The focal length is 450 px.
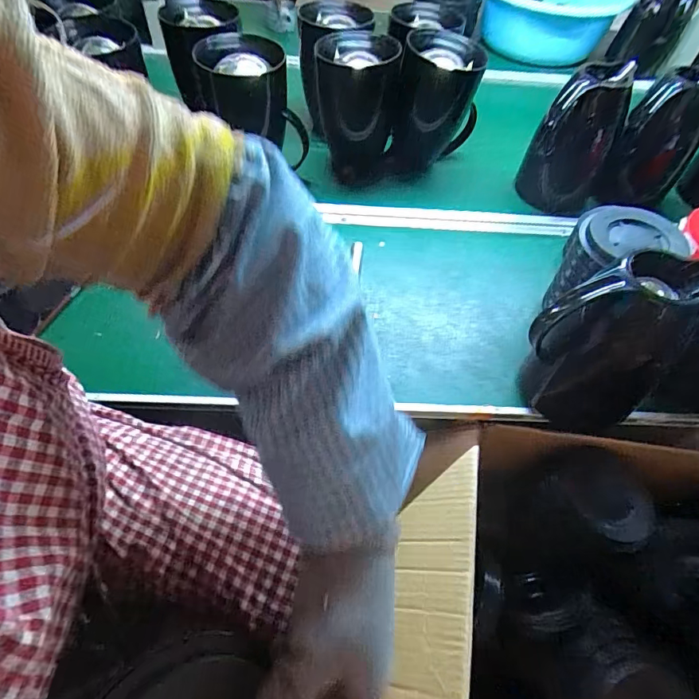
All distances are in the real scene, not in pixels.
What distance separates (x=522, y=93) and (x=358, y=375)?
1.030 m

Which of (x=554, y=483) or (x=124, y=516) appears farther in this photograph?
(x=554, y=483)

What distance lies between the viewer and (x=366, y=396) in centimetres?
25.9

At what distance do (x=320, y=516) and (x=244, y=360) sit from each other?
9.7 cm

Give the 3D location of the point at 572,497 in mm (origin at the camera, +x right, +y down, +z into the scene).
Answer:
(271, 180, 544)

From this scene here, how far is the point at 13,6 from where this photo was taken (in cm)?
16.9

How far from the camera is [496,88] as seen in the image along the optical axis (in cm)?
95.2

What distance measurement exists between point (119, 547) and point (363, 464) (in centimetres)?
21.0

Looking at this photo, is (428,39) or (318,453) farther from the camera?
(428,39)

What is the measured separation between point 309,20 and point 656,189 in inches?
26.44

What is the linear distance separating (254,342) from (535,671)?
1.522 feet

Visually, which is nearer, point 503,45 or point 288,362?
point 288,362

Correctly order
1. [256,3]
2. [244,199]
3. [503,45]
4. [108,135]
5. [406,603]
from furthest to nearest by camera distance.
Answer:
[256,3] → [503,45] → [406,603] → [244,199] → [108,135]

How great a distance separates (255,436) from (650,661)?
451 mm

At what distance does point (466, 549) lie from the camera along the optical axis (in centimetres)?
47.7

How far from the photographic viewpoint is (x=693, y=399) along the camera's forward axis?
0.534 metres

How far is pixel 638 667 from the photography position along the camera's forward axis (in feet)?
1.396

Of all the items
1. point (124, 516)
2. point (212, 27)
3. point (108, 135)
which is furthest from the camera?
point (212, 27)

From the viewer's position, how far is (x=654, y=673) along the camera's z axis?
16.53 inches

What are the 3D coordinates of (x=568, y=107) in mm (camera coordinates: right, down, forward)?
(333, -368, 679)

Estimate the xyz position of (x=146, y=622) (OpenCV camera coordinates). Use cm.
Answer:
(-13.9, 18.7, 30.7)

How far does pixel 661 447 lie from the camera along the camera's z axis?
56.4 cm

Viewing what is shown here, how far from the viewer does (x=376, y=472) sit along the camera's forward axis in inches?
9.79
